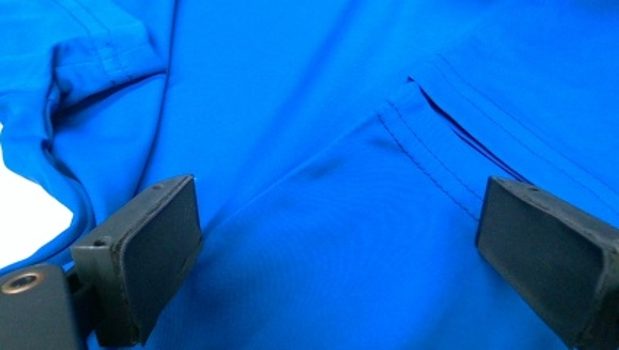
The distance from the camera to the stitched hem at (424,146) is 11.8 centimeters.
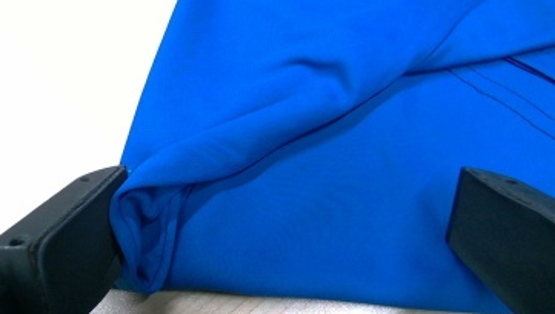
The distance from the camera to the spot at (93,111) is 11.6 centimeters.
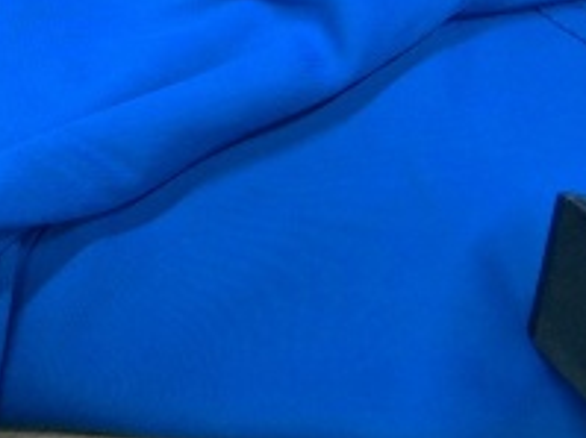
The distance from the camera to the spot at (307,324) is 8.9 centimeters.
